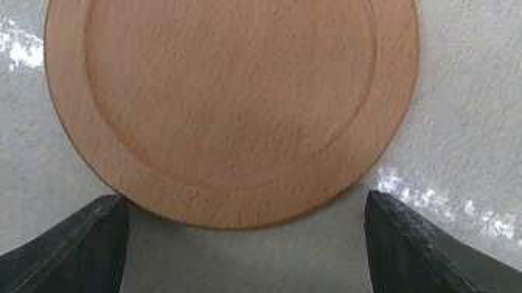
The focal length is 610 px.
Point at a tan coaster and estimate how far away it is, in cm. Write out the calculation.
Pixel: (230, 47)
Edge pixels: (45, 43), (417, 43)
Apparent size = 417 - 45 = 372 px
True size ~ 9.0 cm
Depth = focal length * true size / apparent size = 610 * 9.0 / 372 = 14.8 cm
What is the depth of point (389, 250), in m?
0.123
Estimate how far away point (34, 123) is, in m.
0.153
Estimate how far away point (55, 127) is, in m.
0.153
